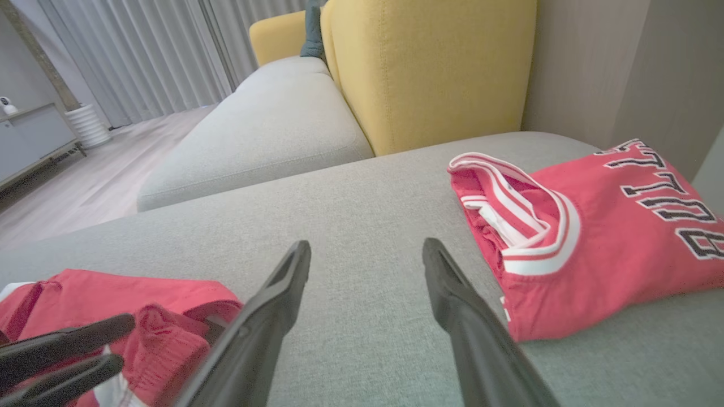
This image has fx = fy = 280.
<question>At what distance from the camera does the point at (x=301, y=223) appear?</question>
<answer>315mm</answer>
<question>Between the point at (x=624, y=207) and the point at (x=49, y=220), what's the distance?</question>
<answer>2299mm</answer>
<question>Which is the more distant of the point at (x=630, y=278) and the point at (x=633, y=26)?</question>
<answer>The point at (x=633, y=26)</answer>
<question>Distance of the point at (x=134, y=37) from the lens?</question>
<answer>2886mm</answer>
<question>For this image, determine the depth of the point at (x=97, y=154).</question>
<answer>2409mm</answer>
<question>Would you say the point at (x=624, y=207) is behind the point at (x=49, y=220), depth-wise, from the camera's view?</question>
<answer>Nope</answer>
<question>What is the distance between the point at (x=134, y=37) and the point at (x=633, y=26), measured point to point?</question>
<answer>4210mm</answer>
